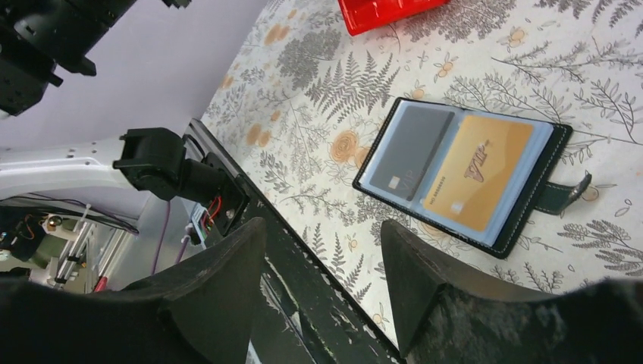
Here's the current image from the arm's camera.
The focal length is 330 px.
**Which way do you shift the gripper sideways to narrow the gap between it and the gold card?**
right

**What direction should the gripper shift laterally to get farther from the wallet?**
left

